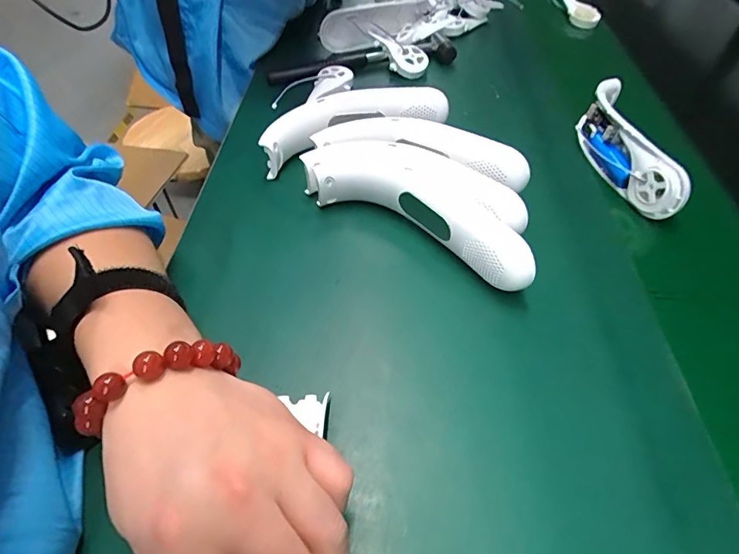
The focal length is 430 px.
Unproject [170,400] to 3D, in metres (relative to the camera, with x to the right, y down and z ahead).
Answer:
(-0.094, 0.058, 0.203)

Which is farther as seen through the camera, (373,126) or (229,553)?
(373,126)

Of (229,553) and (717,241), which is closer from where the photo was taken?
(229,553)

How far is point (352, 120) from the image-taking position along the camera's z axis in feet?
1.394

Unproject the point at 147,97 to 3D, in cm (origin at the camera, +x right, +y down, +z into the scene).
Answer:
(-61.8, -50.0, 119.8)

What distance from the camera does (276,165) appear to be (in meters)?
0.420

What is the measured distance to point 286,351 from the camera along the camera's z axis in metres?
0.382

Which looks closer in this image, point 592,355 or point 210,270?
point 592,355

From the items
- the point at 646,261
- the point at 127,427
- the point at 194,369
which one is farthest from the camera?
the point at 646,261

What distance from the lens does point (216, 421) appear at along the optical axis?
198 mm

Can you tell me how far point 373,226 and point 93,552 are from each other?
0.967 feet

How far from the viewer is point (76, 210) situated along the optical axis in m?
0.266

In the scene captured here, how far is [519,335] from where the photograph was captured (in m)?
0.333

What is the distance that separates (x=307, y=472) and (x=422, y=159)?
0.269 m

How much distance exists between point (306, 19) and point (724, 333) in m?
0.637

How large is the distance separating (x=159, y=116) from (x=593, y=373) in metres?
1.226

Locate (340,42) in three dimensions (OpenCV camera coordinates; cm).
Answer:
(-4.0, -32.1, 58.9)

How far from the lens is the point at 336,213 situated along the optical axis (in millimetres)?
403

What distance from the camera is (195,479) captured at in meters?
0.173

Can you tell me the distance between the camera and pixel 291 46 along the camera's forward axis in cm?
62.7

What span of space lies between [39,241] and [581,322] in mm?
367

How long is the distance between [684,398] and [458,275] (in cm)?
17.2

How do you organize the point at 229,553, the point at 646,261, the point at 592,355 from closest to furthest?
the point at 229,553
the point at 592,355
the point at 646,261
